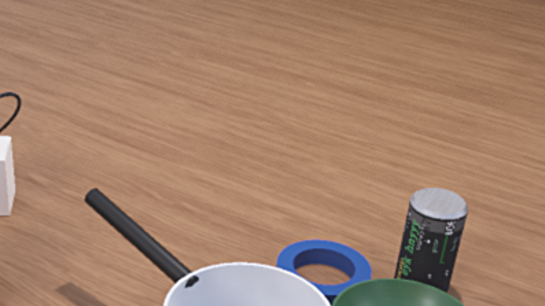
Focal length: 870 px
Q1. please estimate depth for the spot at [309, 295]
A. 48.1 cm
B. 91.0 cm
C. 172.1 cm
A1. B

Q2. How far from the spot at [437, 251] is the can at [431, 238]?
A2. 2.0 cm

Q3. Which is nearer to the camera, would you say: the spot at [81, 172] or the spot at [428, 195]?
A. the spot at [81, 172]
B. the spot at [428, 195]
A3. B

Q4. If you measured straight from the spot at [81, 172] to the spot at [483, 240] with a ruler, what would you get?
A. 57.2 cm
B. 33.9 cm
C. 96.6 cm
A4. A

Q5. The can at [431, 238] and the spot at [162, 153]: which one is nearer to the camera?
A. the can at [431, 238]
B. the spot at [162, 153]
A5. A

